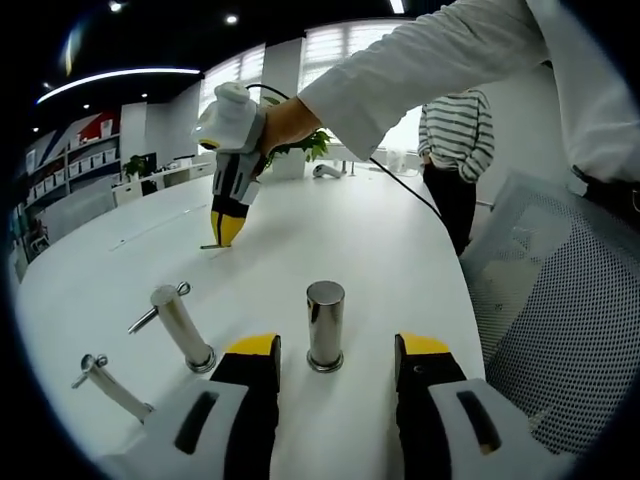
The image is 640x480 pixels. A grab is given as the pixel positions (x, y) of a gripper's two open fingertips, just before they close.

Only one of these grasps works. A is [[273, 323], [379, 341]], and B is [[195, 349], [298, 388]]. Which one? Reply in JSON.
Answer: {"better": "A", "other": "misses"}

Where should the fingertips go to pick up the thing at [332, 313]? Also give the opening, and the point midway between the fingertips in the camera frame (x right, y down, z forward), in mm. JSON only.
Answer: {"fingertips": [[287, 348], [362, 318]], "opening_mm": 51, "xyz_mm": [-4, 52, 117]}

